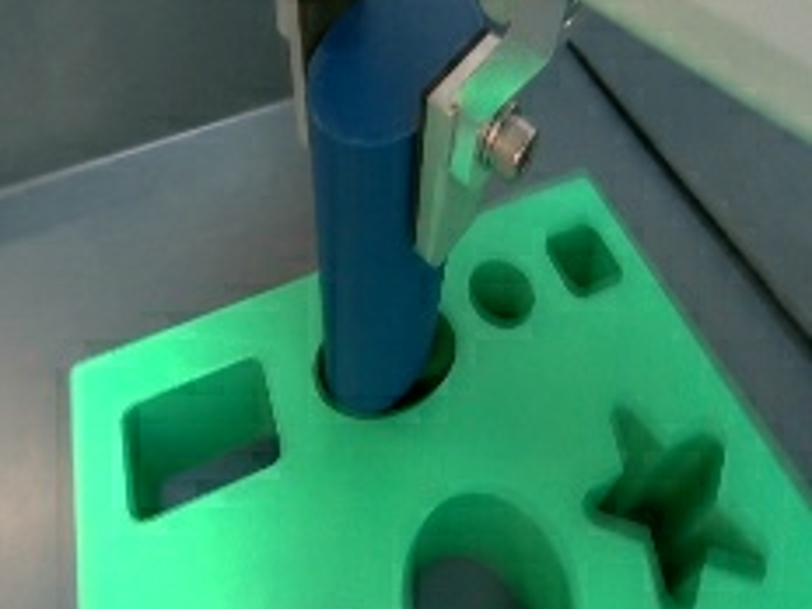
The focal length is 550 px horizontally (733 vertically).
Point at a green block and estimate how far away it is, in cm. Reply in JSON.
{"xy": [579, 442], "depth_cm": 19.0}
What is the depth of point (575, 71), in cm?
37.1
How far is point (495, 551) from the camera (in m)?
0.205
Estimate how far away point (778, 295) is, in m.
0.274
